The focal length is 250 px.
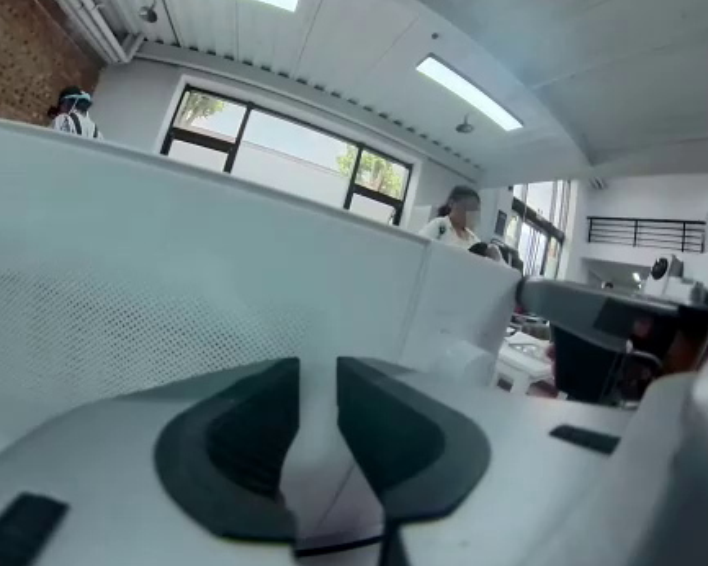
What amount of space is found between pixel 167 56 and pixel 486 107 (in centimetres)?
350.9

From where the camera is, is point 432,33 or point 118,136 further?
point 118,136

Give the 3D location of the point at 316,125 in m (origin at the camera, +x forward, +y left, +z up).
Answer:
(2.913, 0.470, 2.157)

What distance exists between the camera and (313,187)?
3136 mm

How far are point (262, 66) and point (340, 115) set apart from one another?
3.840ft

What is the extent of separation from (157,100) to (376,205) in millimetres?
3276

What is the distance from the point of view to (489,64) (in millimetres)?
1559

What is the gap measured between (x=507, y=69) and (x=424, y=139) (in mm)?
2008

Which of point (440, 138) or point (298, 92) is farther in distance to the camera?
point (440, 138)

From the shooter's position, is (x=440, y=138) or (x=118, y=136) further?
(x=440, y=138)

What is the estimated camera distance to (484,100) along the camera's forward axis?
1648 millimetres

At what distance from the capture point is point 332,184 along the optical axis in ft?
10.599

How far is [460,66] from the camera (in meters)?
1.691

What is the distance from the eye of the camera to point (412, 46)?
1578 millimetres

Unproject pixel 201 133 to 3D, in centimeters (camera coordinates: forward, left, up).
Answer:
(232.8, 186.3, 182.8)

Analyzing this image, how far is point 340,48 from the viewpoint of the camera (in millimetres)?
1730

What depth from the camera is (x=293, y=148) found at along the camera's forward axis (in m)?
2.885
